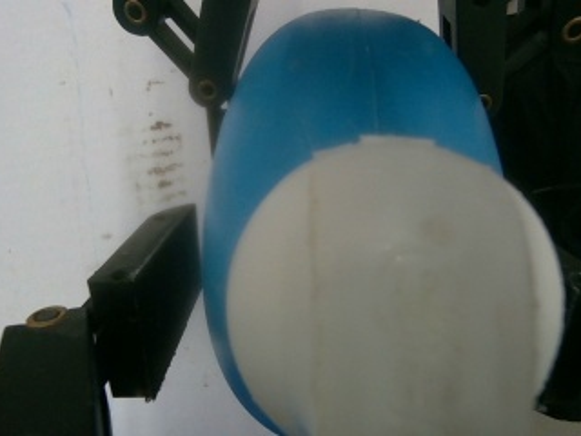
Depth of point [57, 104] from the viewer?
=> I'd say 0.308 meters.
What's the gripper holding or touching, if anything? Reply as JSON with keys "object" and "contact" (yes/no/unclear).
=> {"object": "blue bottle-like container with white cap", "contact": "unclear"}
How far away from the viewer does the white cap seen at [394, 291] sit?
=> It's roughly 0.053 meters from the lens.
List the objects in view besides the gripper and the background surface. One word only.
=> bottle
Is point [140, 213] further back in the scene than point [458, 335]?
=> yes
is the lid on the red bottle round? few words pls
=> Bottle's blue, not red; lid is rounded.
